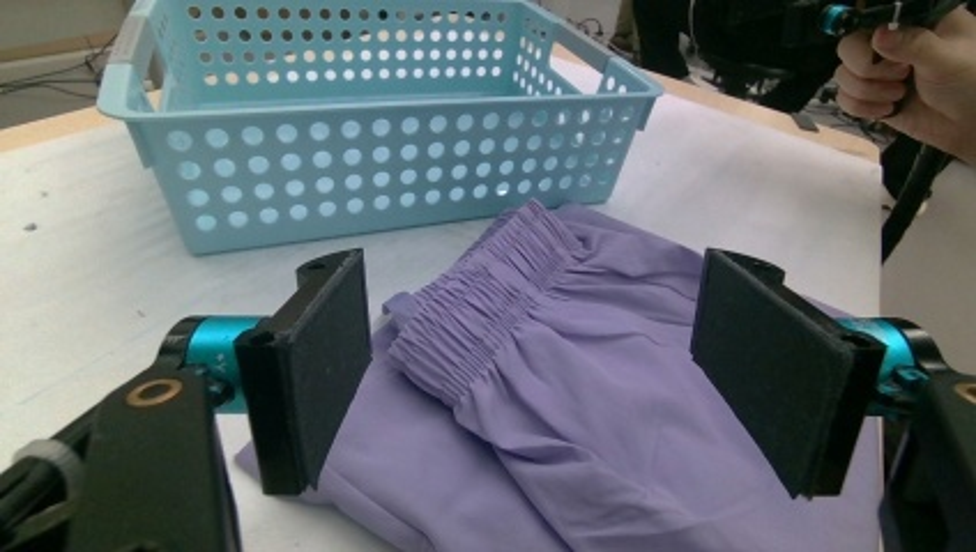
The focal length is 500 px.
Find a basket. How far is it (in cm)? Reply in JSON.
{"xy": [346, 118], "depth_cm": 24.1}
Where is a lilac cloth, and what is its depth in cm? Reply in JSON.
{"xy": [544, 339], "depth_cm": 21.3}
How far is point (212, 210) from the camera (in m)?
0.25
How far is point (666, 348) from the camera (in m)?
0.24
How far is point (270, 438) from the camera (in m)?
0.07
